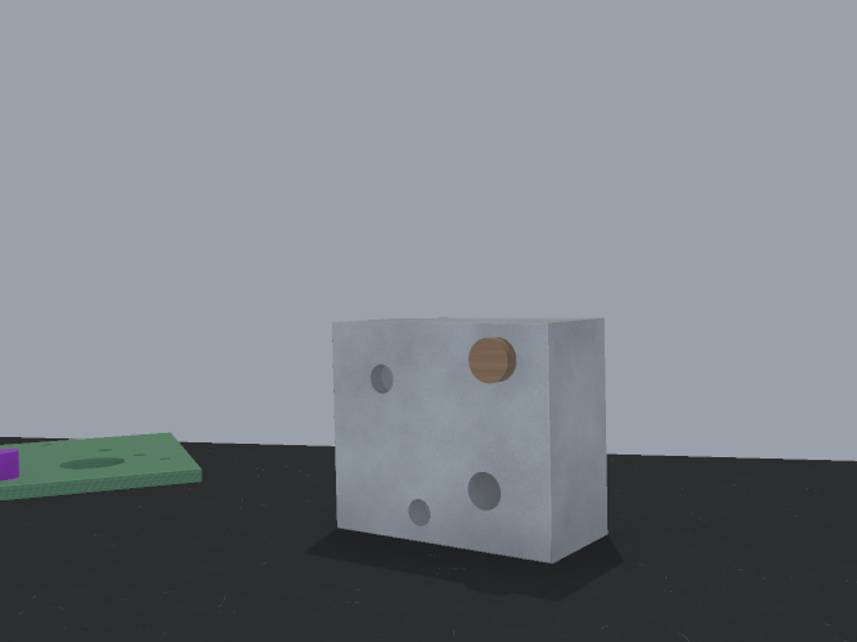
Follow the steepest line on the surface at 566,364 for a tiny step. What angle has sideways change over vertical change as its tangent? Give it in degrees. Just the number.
0
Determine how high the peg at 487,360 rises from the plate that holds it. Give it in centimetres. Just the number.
0.8
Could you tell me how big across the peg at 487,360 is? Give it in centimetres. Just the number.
2.0
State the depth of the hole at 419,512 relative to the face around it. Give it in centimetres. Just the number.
1.5
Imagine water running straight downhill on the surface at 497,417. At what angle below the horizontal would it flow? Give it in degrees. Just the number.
90
